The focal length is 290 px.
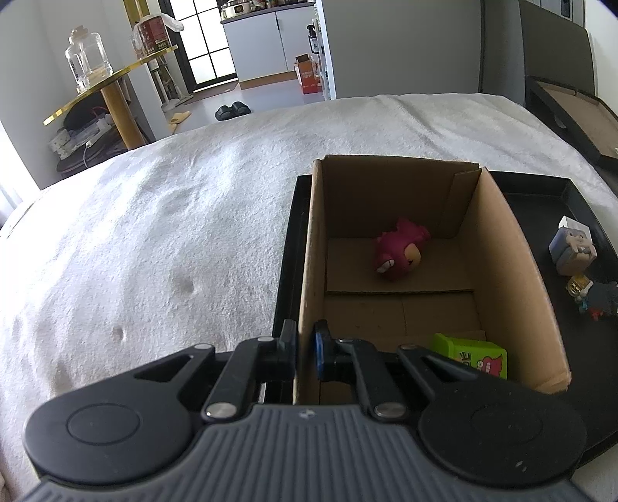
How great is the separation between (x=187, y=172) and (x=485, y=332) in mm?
495

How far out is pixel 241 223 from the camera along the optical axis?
0.331m

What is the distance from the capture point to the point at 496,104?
1.540 feet

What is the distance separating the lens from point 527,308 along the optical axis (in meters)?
0.132

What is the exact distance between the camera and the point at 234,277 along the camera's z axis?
0.272 m

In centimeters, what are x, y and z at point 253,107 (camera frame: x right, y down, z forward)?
(-36.2, -105.1, 182.1)

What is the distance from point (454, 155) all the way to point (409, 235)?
0.247m

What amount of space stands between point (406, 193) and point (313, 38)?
1.587 meters

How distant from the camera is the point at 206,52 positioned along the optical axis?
2257 mm

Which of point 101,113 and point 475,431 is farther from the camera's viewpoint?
point 101,113

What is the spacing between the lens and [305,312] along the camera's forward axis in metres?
0.131

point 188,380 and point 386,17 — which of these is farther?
point 386,17

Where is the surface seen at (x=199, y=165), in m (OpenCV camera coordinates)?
(-0.189, -0.163, 0.477)

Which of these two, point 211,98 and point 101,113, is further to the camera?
point 211,98

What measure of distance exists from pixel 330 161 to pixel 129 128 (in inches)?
36.22

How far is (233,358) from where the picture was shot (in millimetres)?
83

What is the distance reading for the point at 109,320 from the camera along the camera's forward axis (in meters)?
0.266
